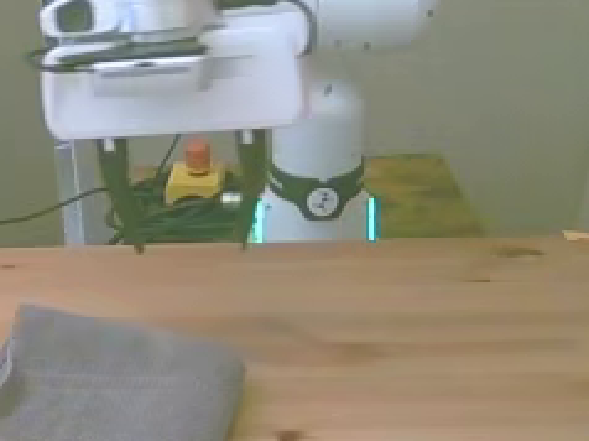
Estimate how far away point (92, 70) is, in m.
0.723
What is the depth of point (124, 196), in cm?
76.9
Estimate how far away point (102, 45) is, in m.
0.700
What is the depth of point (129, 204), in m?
0.781
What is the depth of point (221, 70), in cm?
69.9
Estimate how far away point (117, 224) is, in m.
0.778
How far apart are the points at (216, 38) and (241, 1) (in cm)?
3.1
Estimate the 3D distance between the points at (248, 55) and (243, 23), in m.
0.022
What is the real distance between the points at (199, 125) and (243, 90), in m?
0.043
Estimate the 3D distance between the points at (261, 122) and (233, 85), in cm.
3.3
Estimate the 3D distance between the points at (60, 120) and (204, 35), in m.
0.130
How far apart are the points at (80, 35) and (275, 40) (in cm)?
14.0
